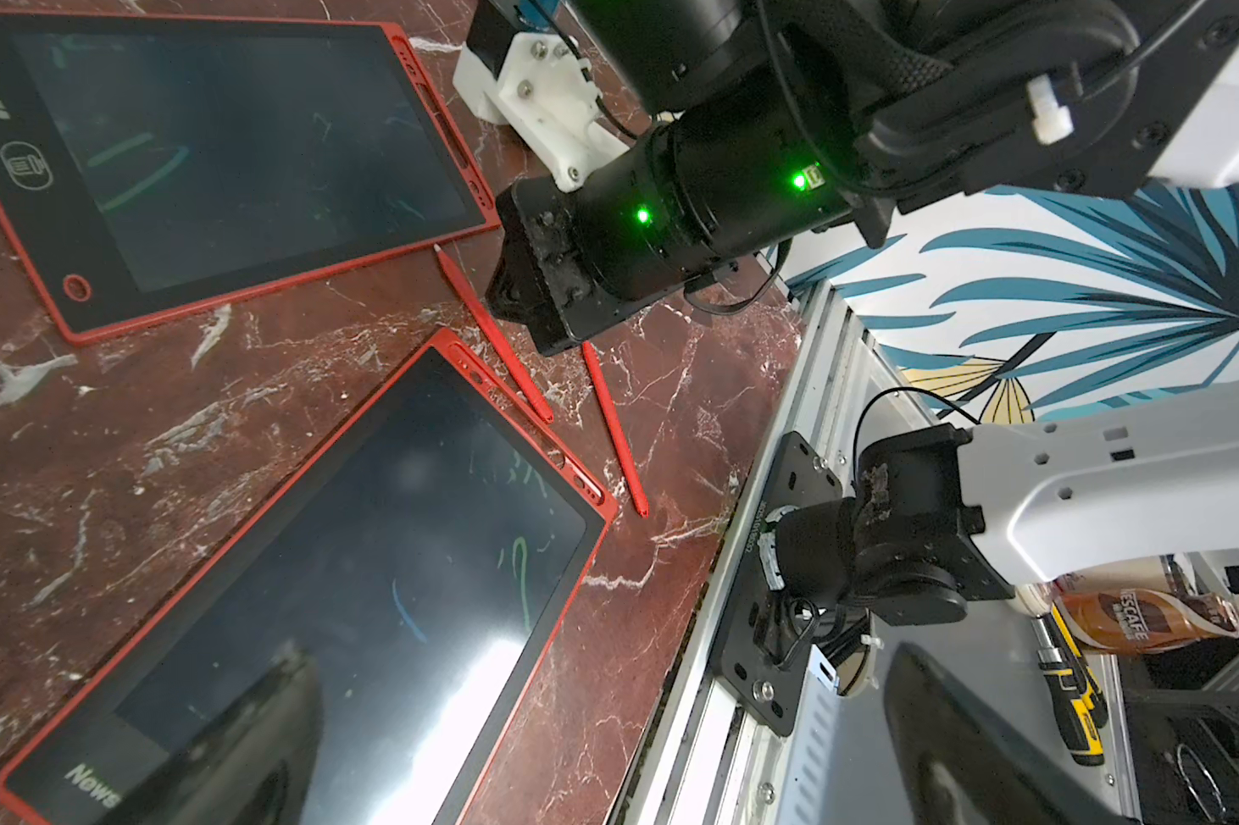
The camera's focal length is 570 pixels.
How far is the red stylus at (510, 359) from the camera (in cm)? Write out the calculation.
Actual span ≈ 11.9 cm
Opposite edges: (434, 246), (552, 421)
Span in the image = sqrt((552 - 434)^2 + (421 - 246)^2) = 211 px
Distance from the camera = focal length * actual span / span in the image = 570 * 11.9 / 211 = 32.1 cm
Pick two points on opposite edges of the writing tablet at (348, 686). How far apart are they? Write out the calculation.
Actual span ≈ 14.4 cm
Opposite edges: (213, 553), (467, 802)
Span in the image = sqrt((467 - 213)^2 + (802 - 553)^2) = 356 px
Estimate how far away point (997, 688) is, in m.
0.52
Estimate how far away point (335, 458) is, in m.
0.26
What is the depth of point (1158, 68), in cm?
13.2
